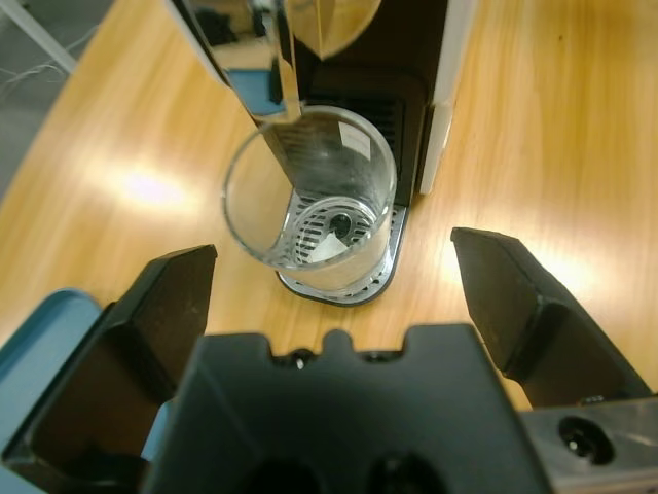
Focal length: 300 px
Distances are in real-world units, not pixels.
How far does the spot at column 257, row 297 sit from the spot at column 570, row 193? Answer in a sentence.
distance from the spot at column 570, row 193 to the spot at column 257, row 297 is roughly 234 millimetres
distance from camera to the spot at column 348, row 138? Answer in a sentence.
The z-distance from the camera to the spot at column 348, row 138 is 140 millimetres.
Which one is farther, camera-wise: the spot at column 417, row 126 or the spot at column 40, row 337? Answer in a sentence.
For the spot at column 417, row 126 versus the spot at column 40, row 337, the deeper object is the spot at column 40, row 337.
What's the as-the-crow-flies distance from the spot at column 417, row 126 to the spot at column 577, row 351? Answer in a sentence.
The Euclidean distance from the spot at column 417, row 126 to the spot at column 577, row 351 measures 103 millimetres.
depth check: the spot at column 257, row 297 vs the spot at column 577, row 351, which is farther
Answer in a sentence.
Given the spot at column 257, row 297 and the spot at column 577, row 351, the farther one from the lens is the spot at column 257, row 297.
